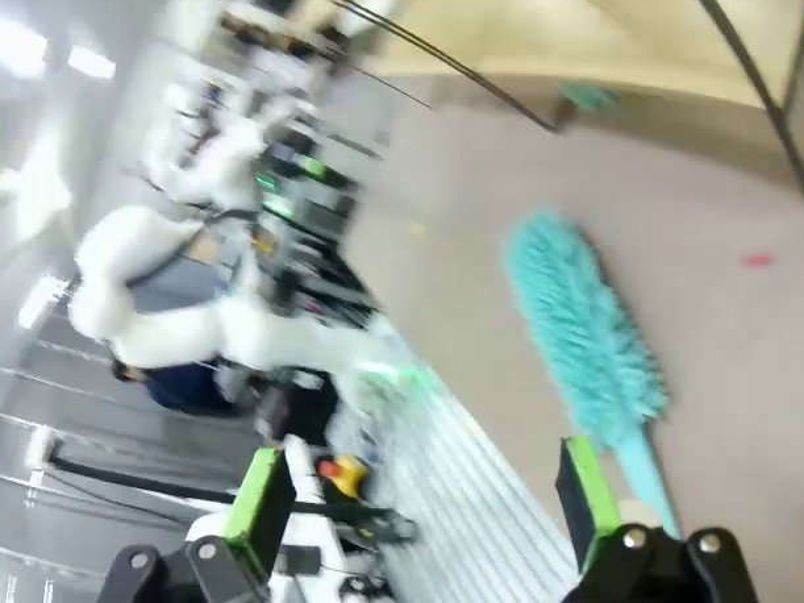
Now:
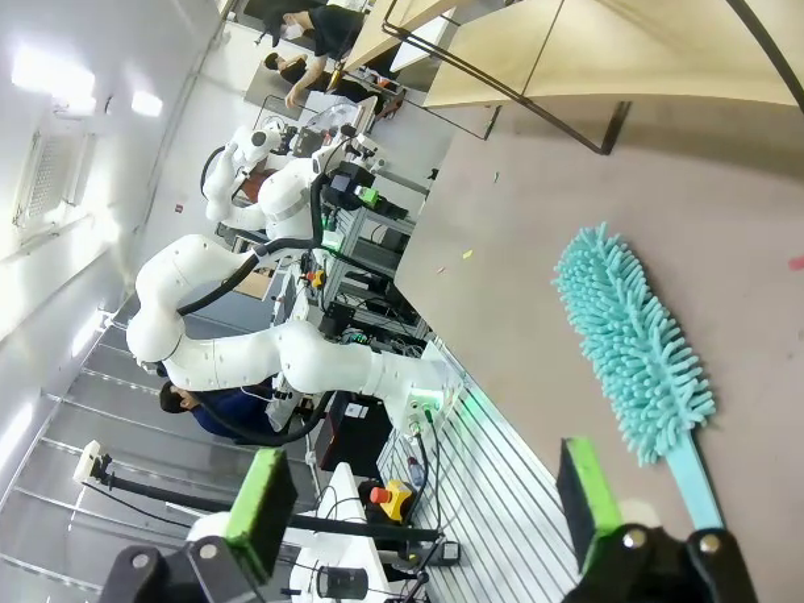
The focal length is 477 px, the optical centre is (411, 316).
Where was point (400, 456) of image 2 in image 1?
[352, 430]
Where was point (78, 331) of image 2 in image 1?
[28, 302]
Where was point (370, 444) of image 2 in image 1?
[319, 414]
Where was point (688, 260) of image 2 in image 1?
[641, 249]
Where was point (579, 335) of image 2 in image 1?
[524, 319]
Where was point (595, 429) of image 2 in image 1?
[542, 415]
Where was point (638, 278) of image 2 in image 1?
[591, 266]
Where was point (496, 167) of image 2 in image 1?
[446, 140]
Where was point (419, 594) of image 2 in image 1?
[375, 572]
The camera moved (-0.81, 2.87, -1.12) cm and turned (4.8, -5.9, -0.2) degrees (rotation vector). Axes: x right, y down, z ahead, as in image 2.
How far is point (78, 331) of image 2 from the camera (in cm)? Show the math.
Match in image 1: (28, 302)
Lens distortion: too large to triangulate
Depth by eye ≈ 409.6 cm
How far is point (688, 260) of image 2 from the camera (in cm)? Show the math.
Match in image 1: (641, 249)
Lens distortion: too large to triangulate
Depth by eye ≈ 45.8 cm
